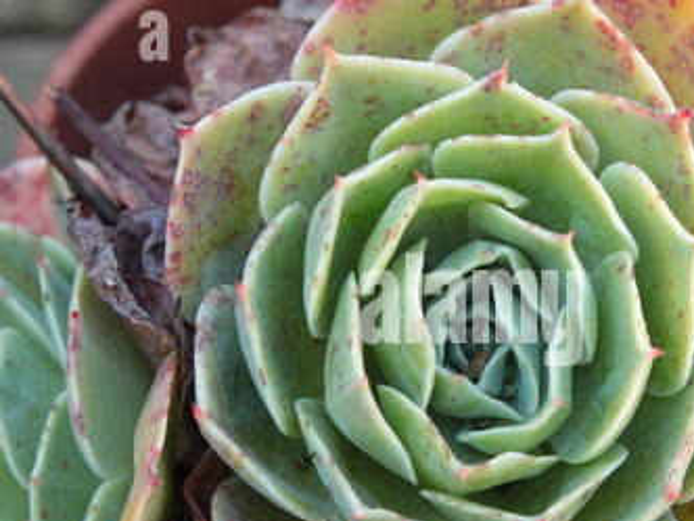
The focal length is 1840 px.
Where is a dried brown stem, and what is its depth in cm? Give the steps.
Position in the image: (111, 149)
Edge pixels: (51, 91), (166, 204)
Size in the image = sqrt((166 - 51)**2 + (204 - 91)**2) = 161 px
Physical size ~ 3.4 cm
Distance = focal length * physical size / size in the image = 1840 * 3.4 / 161 = 38.9 cm
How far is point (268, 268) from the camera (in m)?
0.32
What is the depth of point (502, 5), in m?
0.34
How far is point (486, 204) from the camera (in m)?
0.33
